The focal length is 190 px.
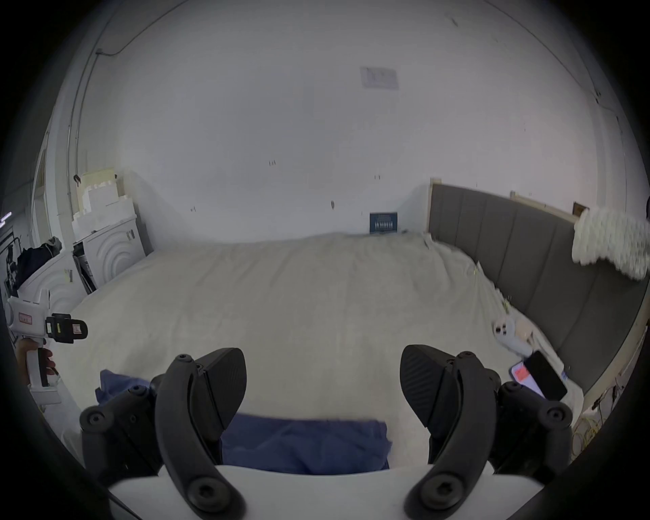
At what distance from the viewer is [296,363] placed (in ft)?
1.219

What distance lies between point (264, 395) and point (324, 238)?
2.886 feet

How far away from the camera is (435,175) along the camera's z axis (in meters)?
1.016

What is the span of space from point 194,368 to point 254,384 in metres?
0.346

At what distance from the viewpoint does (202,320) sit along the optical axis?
49.0cm

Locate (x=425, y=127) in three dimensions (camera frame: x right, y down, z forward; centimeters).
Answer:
(61.1, -81.7, 89.0)

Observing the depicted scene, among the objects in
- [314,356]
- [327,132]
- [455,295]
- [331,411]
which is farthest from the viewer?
[327,132]

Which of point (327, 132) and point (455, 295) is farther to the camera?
point (327, 132)

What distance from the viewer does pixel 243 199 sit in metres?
1.118

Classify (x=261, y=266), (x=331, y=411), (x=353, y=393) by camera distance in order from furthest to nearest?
(x=261, y=266) > (x=353, y=393) > (x=331, y=411)

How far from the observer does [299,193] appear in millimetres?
1103

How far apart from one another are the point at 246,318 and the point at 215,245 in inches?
36.04

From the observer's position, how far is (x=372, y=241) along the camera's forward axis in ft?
3.196

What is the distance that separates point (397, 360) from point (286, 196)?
1.039 m

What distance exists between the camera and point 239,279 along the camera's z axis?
2.300ft

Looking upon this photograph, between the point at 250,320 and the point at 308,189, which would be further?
the point at 308,189

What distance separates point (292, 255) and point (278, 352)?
54.4 cm

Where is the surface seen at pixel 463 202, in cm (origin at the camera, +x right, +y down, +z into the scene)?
(59.4, -25.1, 66.7)

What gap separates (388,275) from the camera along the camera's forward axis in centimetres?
65.1

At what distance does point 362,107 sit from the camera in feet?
2.858

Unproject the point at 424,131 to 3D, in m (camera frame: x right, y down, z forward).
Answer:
(0.602, -0.790, 0.903)

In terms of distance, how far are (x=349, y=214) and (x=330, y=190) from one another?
0.185 m
